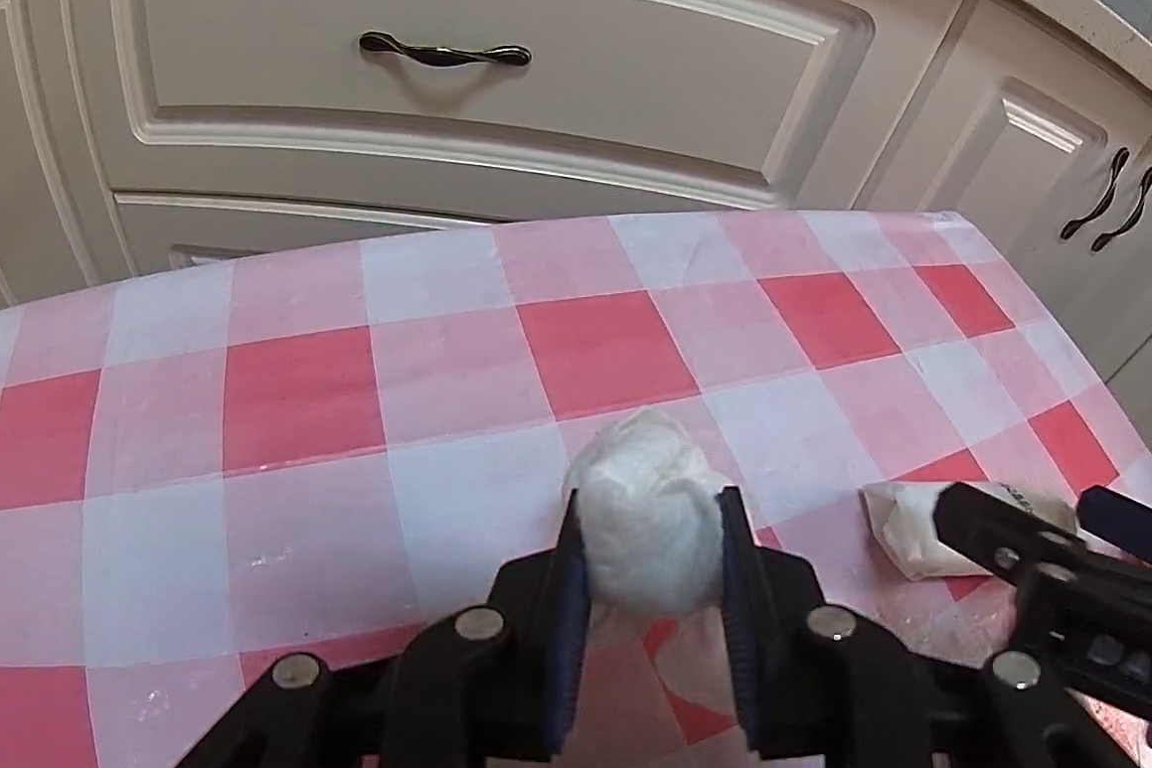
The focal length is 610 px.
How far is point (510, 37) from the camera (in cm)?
38.7
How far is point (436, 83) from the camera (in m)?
0.409
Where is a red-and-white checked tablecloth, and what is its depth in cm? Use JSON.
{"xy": [261, 399], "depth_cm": 17.6}
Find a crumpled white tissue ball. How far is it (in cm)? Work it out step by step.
Location: (645, 549)
Opposite edges: (577, 506), (721, 518)
Size in pixels = √((721 - 577)² + (518 - 506)²) = 144 px
Real size ≈ 2.7 cm
Distance = focal length × real size / size in pixels = 610 × 2.7 / 144 = 11.4 cm
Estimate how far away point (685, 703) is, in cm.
15.3
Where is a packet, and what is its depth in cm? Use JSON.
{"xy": [897, 529], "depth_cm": 18.7}
